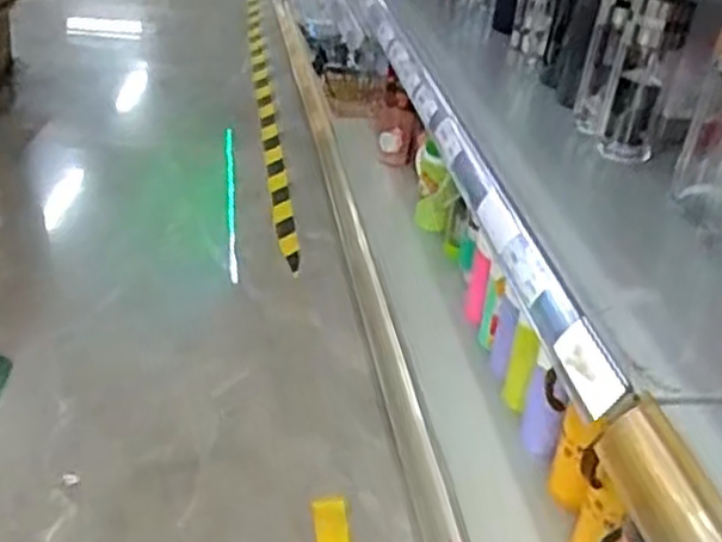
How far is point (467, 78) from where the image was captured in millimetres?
1614

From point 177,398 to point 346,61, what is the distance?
109.7cm

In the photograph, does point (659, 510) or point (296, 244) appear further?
point (296, 244)

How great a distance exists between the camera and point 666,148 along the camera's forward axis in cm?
104.0

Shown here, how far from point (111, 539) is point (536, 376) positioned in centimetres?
51.9

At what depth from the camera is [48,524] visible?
3.343 feet

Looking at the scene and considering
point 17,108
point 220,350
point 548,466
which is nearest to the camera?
point 548,466

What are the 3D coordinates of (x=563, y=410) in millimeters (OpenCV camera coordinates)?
(217, 148, 934)

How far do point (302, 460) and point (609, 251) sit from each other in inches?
18.79

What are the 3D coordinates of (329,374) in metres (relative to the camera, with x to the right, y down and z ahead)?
(-0.048, 0.159, 1.356)

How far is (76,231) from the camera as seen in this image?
73.15 inches

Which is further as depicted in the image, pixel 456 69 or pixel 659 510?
pixel 456 69

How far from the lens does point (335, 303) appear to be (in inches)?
57.60

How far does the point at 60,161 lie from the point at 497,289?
47.64 inches

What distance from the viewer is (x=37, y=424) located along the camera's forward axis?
1.13 metres

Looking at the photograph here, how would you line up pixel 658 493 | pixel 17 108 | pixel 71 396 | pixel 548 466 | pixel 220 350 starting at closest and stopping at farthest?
pixel 658 493, pixel 548 466, pixel 71 396, pixel 220 350, pixel 17 108

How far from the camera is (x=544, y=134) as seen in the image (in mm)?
1263

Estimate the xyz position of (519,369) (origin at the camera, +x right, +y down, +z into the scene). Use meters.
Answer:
(0.196, 0.121, 1.081)

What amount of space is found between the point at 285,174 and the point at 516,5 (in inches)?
26.65

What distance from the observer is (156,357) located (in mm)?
1336

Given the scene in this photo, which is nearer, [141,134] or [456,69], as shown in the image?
[456,69]

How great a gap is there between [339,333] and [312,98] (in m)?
0.85

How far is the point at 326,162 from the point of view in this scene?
164.4 cm
